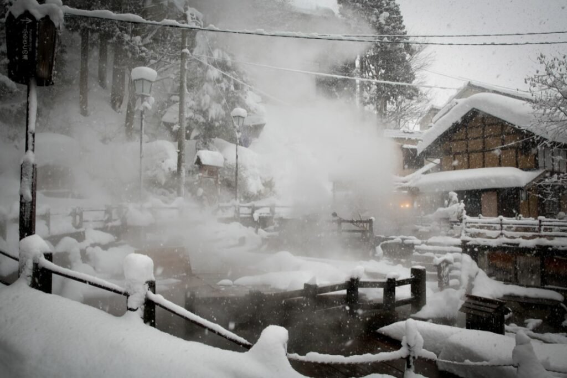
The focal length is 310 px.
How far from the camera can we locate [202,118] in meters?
25.8

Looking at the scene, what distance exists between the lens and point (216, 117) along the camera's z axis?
2589cm

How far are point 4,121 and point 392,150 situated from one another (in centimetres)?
3288

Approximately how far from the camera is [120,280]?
8.90 m

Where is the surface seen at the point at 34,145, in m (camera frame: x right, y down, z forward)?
(-4.63, -0.80, 5.74)

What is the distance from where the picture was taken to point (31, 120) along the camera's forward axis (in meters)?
5.61

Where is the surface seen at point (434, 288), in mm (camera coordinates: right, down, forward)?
(4688, 3068, 9578)

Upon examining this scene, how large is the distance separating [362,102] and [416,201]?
13.7 metres

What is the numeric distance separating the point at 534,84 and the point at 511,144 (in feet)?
25.1

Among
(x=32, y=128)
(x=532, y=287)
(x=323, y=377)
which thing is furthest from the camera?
(x=532, y=287)

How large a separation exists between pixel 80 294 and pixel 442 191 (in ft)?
76.5

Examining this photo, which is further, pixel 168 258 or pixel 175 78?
pixel 175 78

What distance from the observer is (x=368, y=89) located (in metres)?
35.8

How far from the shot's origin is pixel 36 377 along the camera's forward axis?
3.32 metres

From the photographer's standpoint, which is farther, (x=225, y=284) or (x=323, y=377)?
(x=225, y=284)

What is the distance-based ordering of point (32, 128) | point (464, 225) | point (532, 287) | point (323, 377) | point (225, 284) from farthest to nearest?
1. point (464, 225)
2. point (532, 287)
3. point (225, 284)
4. point (32, 128)
5. point (323, 377)

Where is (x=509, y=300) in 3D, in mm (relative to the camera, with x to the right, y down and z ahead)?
(7366, 3651, 10102)

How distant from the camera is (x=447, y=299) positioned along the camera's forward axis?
7.43m

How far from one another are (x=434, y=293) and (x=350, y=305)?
3214 mm

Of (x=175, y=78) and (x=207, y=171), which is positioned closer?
(x=207, y=171)

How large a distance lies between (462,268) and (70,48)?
35.3 metres

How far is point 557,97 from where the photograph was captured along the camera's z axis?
44.1ft

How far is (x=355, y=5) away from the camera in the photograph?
33.7m
